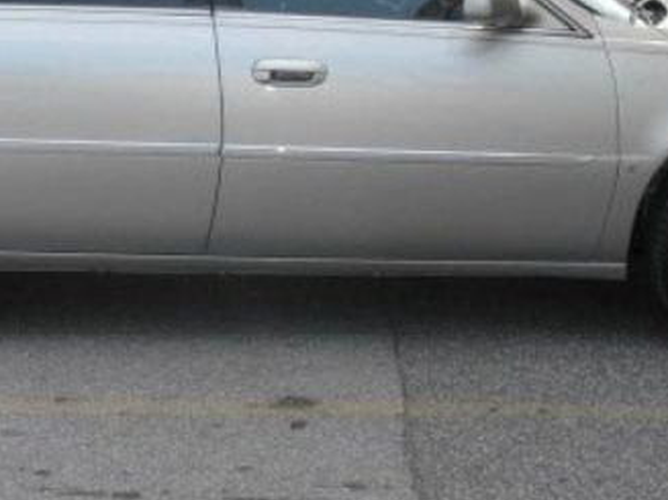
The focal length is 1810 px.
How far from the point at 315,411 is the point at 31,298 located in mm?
1596

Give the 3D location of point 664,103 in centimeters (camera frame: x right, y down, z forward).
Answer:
(102, -46, 566)

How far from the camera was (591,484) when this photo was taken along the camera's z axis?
464 centimetres

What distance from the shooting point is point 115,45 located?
18.3 ft

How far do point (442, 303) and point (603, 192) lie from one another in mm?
960

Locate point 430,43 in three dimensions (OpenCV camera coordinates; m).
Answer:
(0.30, -0.64, 5.65)

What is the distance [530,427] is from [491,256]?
0.81 m

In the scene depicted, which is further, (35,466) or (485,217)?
(485,217)

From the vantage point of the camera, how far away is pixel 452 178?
563cm

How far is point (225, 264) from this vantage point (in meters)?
5.75

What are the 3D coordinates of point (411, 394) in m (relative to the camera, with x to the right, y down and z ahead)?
(0.23, 0.43, 5.37)

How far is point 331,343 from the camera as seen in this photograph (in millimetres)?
5910

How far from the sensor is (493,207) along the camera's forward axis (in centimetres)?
567

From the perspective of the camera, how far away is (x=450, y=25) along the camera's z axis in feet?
18.7

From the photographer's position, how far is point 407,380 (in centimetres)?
552

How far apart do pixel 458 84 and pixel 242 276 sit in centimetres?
151

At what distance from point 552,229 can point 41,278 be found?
2.03 m

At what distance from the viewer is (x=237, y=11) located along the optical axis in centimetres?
564

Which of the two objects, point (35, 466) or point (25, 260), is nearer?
point (35, 466)

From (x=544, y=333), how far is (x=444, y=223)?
25.1 inches
